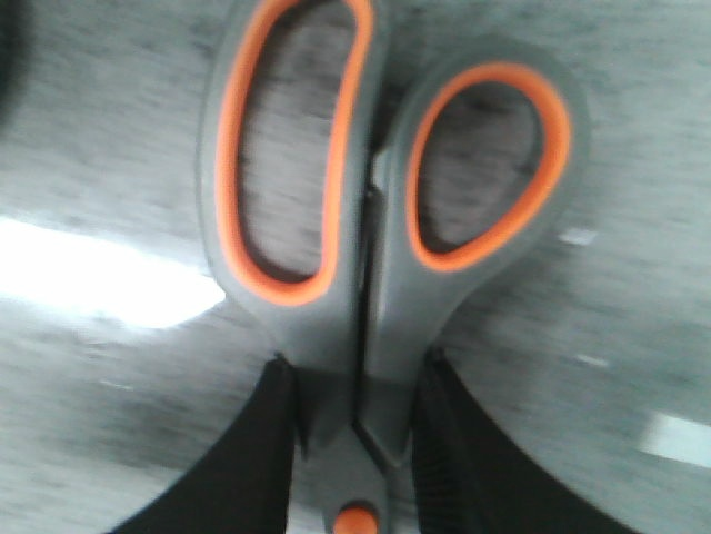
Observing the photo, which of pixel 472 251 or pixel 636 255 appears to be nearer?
pixel 472 251

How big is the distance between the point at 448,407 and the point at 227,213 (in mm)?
60

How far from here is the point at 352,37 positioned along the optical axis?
12.3 centimetres

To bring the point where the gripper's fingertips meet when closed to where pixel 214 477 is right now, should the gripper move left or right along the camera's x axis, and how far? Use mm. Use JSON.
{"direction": "left", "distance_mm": 20}

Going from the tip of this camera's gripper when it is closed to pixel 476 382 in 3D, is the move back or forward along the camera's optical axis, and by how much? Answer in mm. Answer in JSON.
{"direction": "forward", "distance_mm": 22}

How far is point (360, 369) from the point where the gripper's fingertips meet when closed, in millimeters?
7

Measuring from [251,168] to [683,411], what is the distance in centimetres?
13.1

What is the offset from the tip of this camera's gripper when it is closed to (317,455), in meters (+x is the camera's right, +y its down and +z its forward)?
(-0.010, 0.012, 0.002)

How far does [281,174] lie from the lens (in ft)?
0.41

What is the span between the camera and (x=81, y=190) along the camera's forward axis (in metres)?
0.12

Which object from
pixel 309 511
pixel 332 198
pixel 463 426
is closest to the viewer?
pixel 463 426

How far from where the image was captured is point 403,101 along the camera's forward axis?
4.41 inches

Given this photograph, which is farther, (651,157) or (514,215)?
(651,157)

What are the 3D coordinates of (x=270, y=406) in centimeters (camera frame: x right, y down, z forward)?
(-1.5, 2.6, 9.3)

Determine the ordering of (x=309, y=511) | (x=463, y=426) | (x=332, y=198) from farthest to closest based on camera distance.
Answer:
1. (x=309, y=511)
2. (x=332, y=198)
3. (x=463, y=426)

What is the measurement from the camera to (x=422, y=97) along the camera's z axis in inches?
4.32

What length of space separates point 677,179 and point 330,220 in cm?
9.1

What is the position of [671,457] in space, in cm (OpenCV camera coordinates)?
(8.6, 5.5, 15.1)

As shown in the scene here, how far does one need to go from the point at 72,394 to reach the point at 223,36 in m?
0.09

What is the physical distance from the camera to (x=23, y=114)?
11.6 centimetres

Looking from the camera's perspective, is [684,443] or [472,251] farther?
[684,443]

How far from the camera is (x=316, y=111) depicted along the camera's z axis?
12.3cm

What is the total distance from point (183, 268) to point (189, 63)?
0.148ft

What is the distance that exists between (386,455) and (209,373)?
0.04 m

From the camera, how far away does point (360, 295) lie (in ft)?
0.38

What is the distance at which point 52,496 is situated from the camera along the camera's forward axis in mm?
126

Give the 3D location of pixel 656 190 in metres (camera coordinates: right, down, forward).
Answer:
(0.075, -0.016, 0.139)
